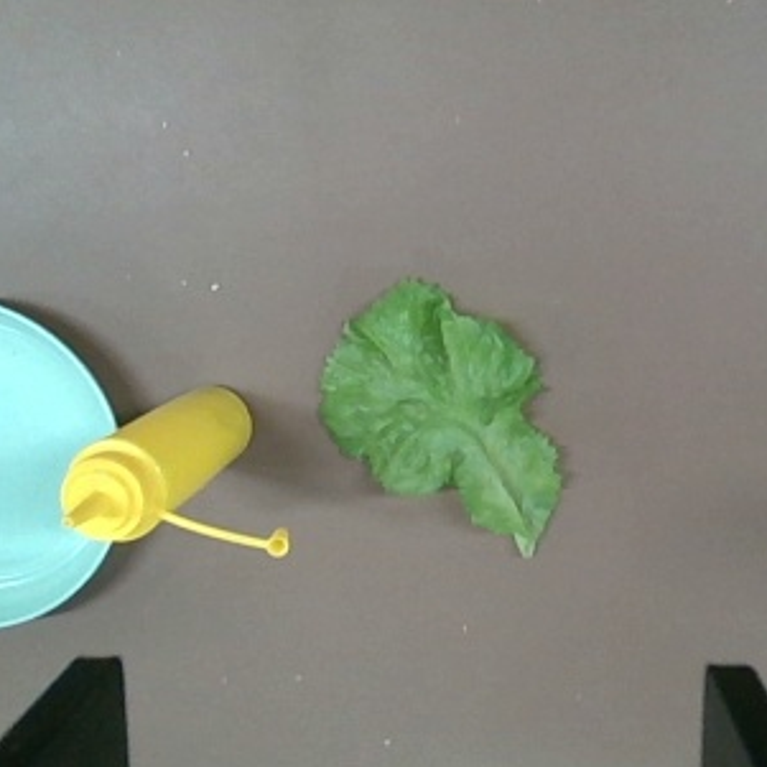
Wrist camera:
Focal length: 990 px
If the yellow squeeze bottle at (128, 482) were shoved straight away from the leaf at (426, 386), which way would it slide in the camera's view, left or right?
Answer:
Left
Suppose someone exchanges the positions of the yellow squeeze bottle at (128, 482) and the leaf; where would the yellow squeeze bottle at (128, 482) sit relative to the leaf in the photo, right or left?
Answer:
Right
